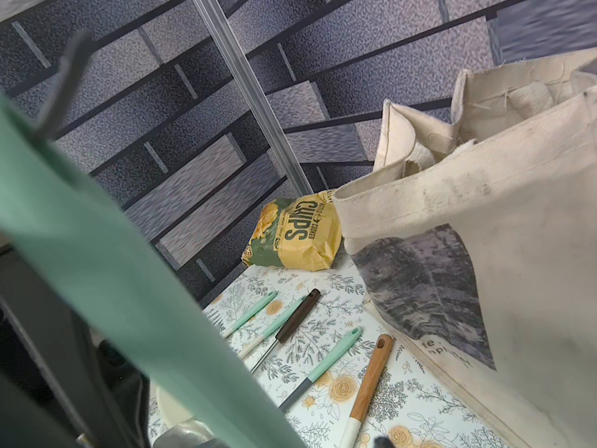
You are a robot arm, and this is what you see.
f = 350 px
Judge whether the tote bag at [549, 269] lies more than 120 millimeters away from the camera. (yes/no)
Yes
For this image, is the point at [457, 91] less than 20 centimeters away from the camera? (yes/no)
No
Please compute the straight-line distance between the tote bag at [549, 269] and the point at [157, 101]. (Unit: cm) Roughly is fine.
About 77 centimeters
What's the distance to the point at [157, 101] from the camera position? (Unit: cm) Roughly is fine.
About 77 centimeters
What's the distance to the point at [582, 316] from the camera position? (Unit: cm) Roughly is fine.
About 23 centimeters
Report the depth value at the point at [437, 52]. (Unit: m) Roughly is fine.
About 0.51 meters
